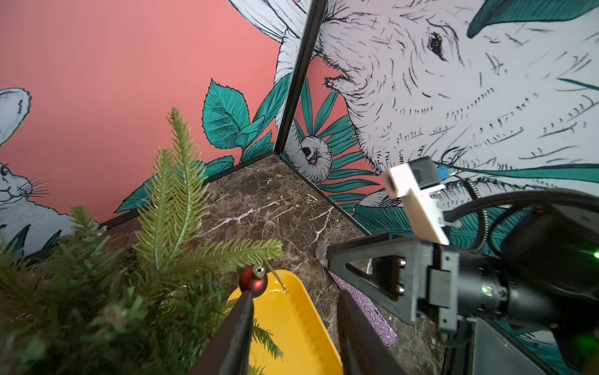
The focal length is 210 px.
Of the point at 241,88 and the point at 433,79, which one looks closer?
the point at 433,79

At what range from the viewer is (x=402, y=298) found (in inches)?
6.65

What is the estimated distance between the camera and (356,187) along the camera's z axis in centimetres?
71.1

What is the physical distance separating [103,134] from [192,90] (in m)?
0.19

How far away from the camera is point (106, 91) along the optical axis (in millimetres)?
370

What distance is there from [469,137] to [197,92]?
2.057 ft

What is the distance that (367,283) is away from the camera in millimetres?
184

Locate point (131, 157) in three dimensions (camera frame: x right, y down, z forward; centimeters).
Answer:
(-35.9, -5.0, 46.3)

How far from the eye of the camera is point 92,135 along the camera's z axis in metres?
0.39

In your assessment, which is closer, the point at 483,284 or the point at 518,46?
the point at 483,284

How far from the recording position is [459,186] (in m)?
0.51

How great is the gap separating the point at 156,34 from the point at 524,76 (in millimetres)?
670

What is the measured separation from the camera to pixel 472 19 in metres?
0.40

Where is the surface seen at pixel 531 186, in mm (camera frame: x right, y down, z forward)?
(485, 8, 427)

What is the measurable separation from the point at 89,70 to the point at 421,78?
64.4 cm

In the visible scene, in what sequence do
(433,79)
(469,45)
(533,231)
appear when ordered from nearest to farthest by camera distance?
1. (533,231)
2. (469,45)
3. (433,79)

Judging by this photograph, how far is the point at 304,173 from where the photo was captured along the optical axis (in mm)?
851
